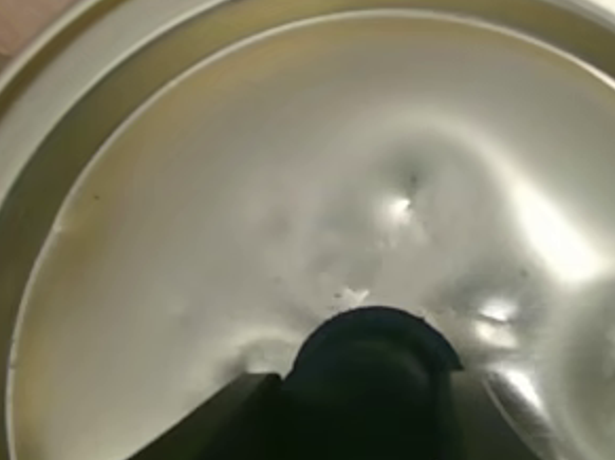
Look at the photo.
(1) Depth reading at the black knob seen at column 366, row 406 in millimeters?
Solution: Approximately 121 mm.
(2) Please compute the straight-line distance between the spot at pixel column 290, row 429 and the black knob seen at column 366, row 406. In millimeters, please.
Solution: Approximately 12 mm.
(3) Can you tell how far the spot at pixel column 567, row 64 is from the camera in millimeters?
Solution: Approximately 135 mm.
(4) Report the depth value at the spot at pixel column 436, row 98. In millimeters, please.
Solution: Approximately 138 mm.
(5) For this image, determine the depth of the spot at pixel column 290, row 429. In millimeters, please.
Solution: Approximately 124 mm.
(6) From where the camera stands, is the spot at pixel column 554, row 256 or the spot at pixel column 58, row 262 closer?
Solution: The spot at pixel column 554, row 256.
